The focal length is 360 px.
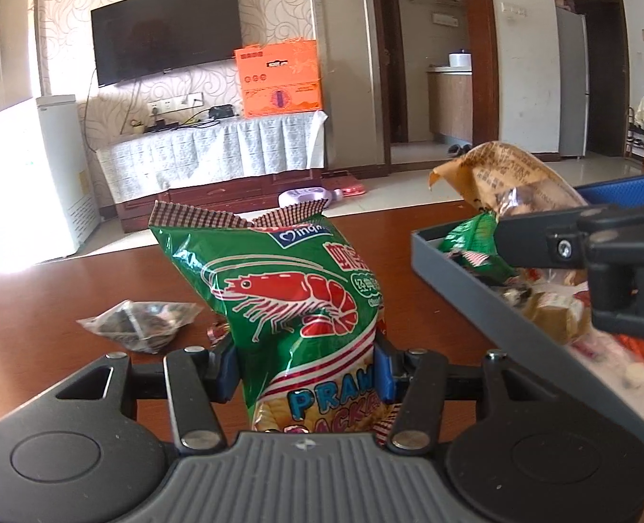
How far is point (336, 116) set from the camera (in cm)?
221.4

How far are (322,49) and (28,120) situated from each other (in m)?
1.786

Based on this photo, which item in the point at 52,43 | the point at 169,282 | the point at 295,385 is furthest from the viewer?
the point at 52,43

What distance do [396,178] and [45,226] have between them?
87.45 inches

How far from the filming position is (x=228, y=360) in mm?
107

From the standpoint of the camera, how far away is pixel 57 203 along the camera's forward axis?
1.482 metres

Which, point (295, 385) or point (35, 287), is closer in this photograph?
point (295, 385)

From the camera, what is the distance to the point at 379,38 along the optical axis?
6.646 ft

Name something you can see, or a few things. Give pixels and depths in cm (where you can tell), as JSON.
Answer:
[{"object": "brown table", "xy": [22, 333], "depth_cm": 29.2}, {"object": "small dark clear packet", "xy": [141, 324]}, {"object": "grey tray", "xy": [460, 281], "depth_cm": 28.1}, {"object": "green prawn cracker bag", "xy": [288, 295], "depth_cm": 11.0}]

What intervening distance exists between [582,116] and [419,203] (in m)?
2.565

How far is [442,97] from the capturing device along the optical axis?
329.4cm

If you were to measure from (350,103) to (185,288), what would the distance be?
2149 mm

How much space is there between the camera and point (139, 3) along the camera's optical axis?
1.555 m

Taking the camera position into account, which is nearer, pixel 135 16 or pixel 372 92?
pixel 135 16

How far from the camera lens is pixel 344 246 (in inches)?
5.51

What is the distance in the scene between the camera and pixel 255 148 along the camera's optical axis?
1.799m

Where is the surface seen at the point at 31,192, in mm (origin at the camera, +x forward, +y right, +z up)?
(1405, -1535, 358)

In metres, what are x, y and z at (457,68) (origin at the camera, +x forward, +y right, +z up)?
(2.891, 1.321, 1.828)
